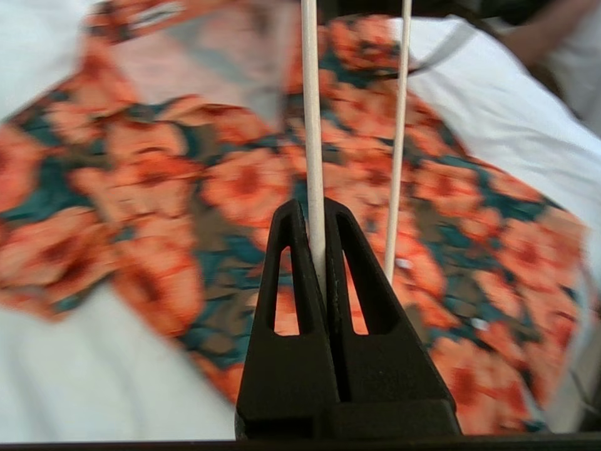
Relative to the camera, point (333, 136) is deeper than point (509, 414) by 11.4 centimetres.
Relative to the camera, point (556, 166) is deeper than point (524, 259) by 11.0 centimetres.
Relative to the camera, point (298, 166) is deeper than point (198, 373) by 13.3 centimetres.
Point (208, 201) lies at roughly 44.1 centimetres from the camera.
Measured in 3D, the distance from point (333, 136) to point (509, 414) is 37.8 centimetres.
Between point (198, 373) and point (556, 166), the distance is 61.3 centimetres.
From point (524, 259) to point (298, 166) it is 32.0 centimetres.
